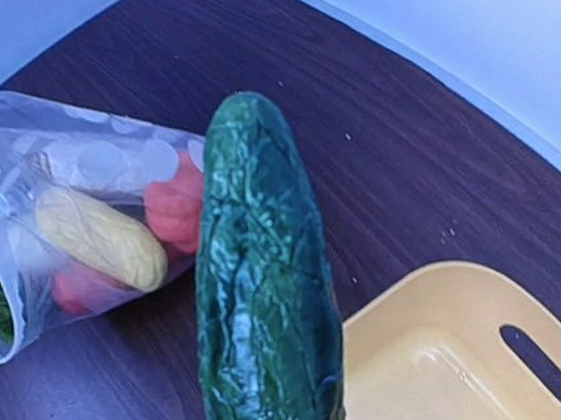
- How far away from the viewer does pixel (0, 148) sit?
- 20.6 centimeters
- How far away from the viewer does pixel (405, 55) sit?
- 50.6 centimeters
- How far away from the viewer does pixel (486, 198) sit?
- 39.5 centimeters
